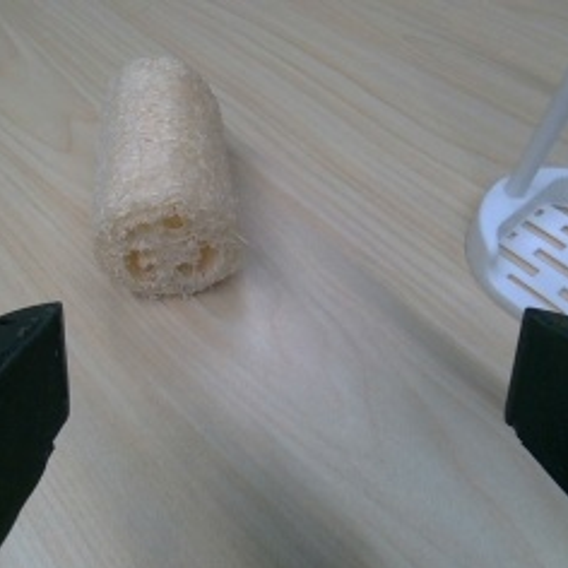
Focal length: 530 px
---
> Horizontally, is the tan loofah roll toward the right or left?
left
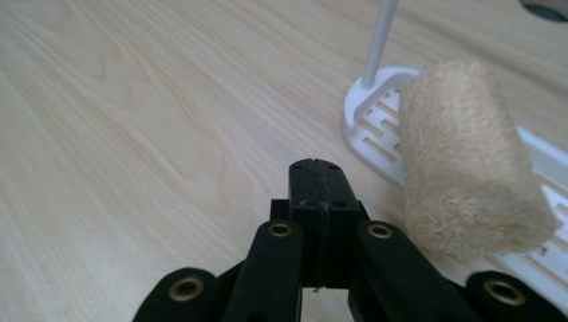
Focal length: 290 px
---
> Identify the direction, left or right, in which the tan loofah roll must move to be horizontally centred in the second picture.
left
